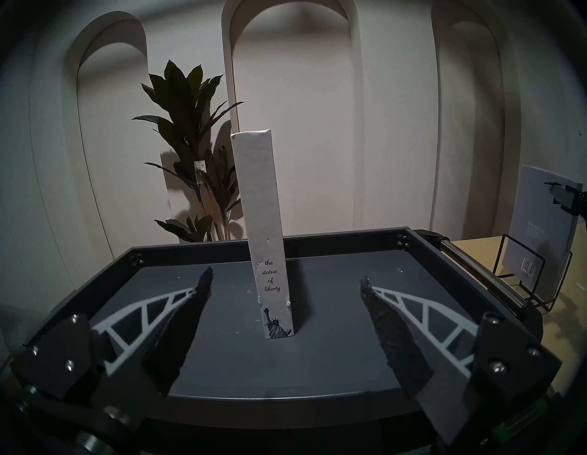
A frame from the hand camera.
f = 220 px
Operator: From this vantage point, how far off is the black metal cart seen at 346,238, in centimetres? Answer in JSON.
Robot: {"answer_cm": 49.3}
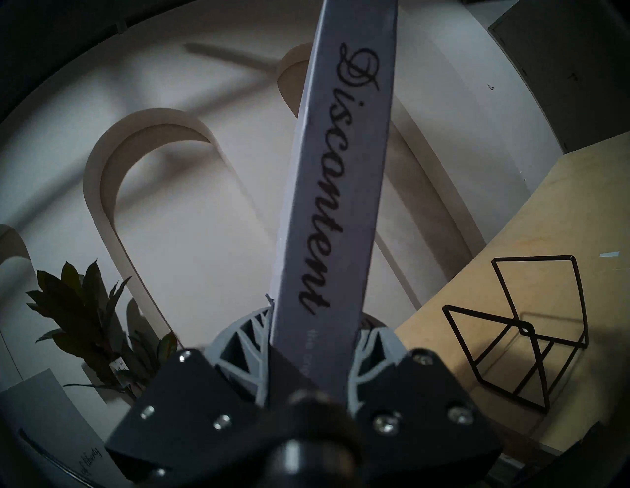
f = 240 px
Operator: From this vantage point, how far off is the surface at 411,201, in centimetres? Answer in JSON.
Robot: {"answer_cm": 175.7}
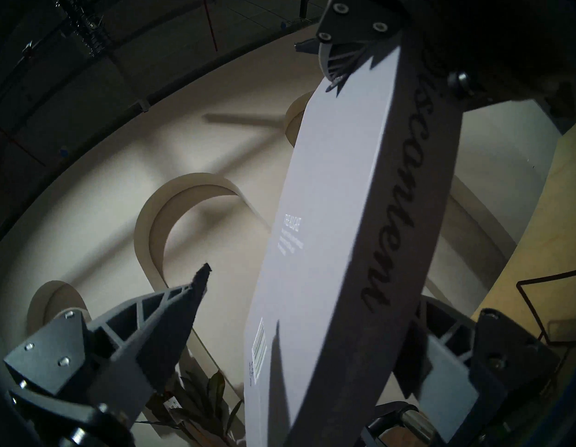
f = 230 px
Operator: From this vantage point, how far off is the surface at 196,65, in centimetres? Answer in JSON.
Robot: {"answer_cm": 188.3}
